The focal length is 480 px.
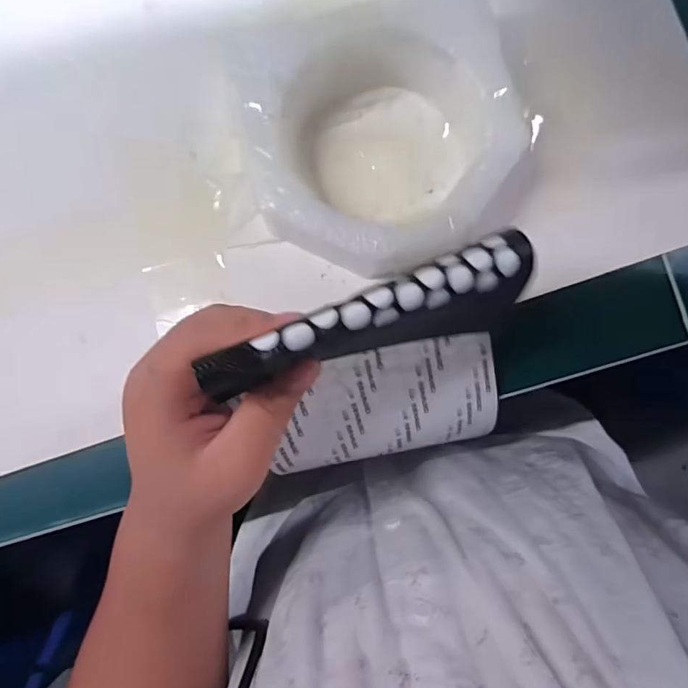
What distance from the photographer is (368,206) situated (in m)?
0.283

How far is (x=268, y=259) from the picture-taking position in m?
0.285

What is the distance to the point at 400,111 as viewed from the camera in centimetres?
29.3

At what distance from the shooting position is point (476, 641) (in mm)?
196

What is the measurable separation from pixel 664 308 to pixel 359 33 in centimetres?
24.0

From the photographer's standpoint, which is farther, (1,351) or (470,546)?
(1,351)

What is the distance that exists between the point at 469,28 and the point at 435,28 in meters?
0.018

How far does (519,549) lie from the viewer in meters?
0.219

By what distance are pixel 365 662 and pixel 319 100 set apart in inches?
11.18

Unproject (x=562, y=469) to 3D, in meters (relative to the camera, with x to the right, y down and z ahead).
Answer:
(0.141, 0.081, 0.296)

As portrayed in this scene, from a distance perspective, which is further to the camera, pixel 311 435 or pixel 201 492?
pixel 311 435

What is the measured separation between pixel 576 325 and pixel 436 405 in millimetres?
149

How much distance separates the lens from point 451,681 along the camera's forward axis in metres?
0.182

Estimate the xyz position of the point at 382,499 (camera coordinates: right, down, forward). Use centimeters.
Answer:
(2.8, 11.1, 33.3)

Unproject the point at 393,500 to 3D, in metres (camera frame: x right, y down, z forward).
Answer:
(0.035, 0.108, 0.322)

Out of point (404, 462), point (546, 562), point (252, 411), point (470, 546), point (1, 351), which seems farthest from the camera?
point (404, 462)

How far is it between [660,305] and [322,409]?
0.221m

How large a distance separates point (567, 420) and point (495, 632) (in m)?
0.311

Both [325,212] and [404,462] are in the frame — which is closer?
[325,212]

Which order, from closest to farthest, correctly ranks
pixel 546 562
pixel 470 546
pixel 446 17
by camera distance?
pixel 546 562, pixel 470 546, pixel 446 17

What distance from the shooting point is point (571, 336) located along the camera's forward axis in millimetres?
342

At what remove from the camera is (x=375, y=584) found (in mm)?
236

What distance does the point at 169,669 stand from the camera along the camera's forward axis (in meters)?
0.253
